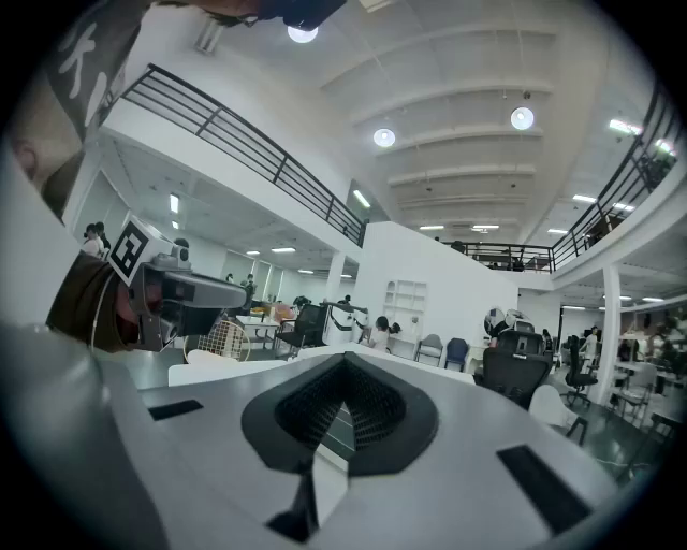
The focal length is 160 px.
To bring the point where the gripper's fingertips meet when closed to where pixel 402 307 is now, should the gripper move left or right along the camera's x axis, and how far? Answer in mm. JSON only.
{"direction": "right", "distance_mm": 1319}

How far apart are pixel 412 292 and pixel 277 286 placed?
522.9cm

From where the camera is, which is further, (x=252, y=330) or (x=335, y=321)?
(x=335, y=321)

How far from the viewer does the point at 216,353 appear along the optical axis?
1145 millimetres

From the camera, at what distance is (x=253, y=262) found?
5888 millimetres

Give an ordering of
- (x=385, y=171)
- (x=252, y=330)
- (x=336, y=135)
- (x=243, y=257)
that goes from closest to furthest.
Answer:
(x=252, y=330) < (x=336, y=135) < (x=385, y=171) < (x=243, y=257)

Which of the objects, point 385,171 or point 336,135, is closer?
point 336,135

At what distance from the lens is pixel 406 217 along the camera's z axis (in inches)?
253.24

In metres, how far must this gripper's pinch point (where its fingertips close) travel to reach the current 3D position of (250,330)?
2.858

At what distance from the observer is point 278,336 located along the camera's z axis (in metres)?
2.493

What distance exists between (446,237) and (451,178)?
236.6 centimetres

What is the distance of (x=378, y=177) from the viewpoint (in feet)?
15.784

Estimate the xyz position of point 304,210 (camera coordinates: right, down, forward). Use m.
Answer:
(-0.759, -1.234, 2.933)

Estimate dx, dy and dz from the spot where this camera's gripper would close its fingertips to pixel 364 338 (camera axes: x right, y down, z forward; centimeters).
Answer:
(45.3, 134.9, 324.5)

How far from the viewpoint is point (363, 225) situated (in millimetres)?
4507

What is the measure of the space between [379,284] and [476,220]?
4566 millimetres

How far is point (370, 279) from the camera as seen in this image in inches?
156.58

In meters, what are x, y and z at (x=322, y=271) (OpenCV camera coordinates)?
(-0.816, -0.117, 6.136)

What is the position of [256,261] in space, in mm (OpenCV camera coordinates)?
(-3452, -501, 5888)

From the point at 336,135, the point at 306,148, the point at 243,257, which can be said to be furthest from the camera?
the point at 243,257

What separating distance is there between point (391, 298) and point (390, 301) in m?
0.079

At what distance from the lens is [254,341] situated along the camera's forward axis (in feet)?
8.113

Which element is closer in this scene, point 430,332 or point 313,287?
point 430,332

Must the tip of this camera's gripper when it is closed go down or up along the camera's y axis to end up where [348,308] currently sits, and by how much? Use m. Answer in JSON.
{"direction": "down", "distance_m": 0.637}

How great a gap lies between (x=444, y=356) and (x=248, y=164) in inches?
197.97

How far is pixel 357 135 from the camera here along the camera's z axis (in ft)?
12.380

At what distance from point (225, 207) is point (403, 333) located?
4.576 metres
